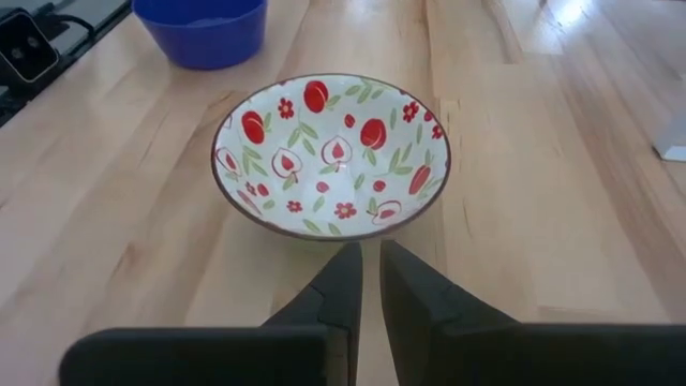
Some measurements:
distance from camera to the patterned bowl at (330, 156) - 22.9 cm
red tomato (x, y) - not in the image
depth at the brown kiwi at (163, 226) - can't see any brown kiwi
